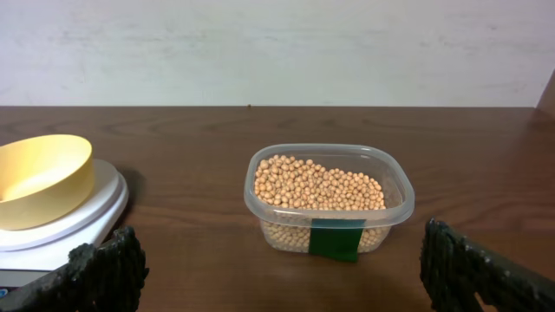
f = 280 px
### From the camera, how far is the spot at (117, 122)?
About 55.2 centimeters.

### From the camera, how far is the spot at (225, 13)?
About 52.0 centimeters.

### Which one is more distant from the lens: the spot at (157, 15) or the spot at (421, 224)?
The spot at (157, 15).

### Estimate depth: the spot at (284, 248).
About 28.7 centimeters.

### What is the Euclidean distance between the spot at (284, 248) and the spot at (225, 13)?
About 43.9 centimeters.

